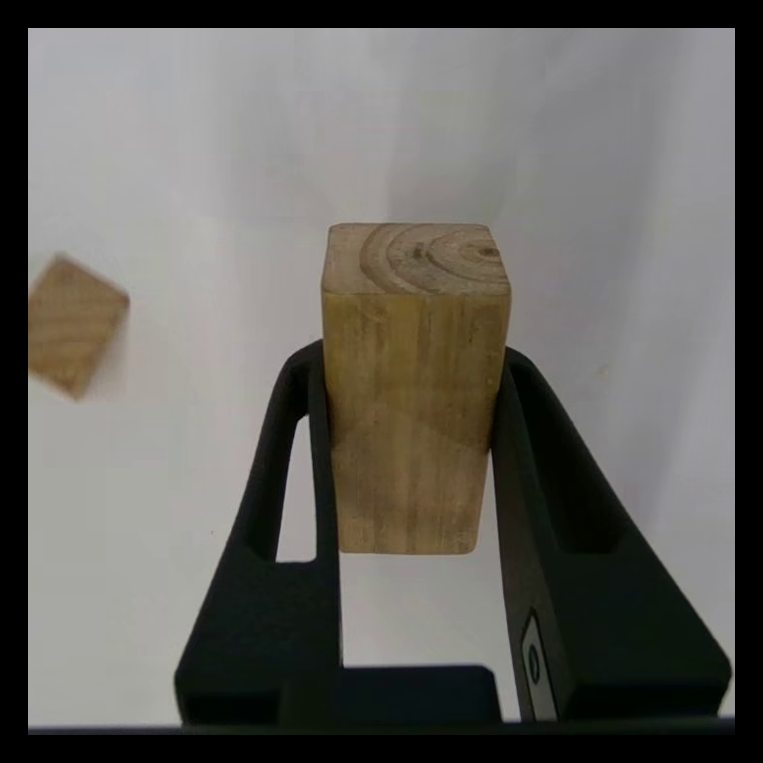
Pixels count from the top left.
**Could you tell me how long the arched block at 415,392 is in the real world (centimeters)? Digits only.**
6.5

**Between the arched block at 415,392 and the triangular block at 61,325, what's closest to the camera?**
arched block

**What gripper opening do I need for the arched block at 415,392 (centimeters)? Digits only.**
2.9

